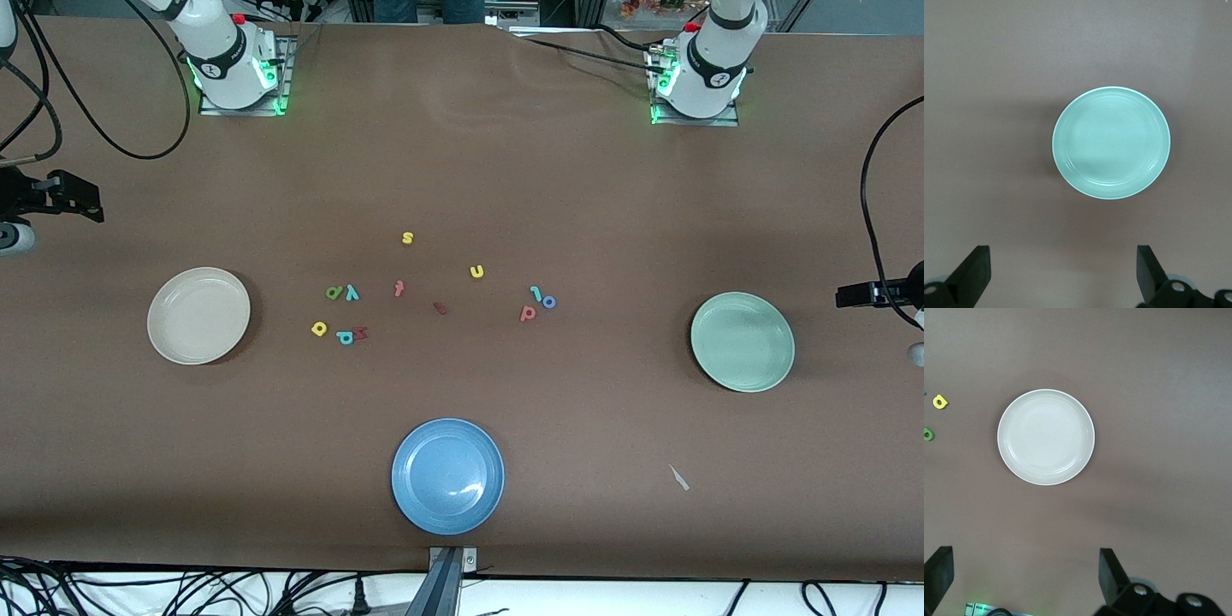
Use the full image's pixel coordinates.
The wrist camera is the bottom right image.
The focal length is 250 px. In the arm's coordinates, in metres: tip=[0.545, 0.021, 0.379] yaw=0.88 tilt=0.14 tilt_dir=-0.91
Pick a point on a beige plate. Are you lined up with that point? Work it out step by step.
Beige plate: at (1046, 436)
Spot straight below the gripper: (1043, 446)
Gap right in the picture ~ 0.008 m
Gap up in the picture ~ 0.022 m
Picture right, in the arm's axes = (cos(yaw), sin(yaw)) = (cos(0.88), sin(0.88)) = (0.637, 0.771)
Picture up, in the arm's axes = (-sin(yaw), cos(yaw)) = (-0.771, 0.637)
Move = gap right * picture right + gap up * picture up = 0.008 * (0.637, 0.771) + 0.022 * (-0.771, 0.637) = (-0.012, 0.020) m
New position = tip + move = (0.545, 0.021) + (-0.012, 0.020) = (0.533, 0.041) m
Distance to move = sqrt((-0.012)**2 + 0.020**2) = 0.023 m
Lined up (within 0.02 m)? 0.023 >= 0.02, so no
